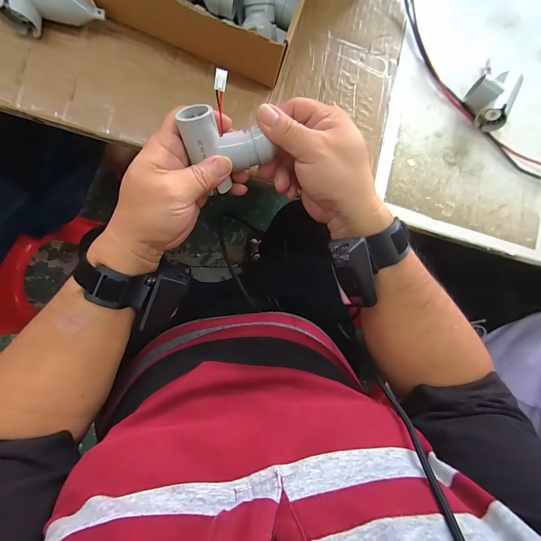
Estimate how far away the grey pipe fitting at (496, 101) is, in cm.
36.4
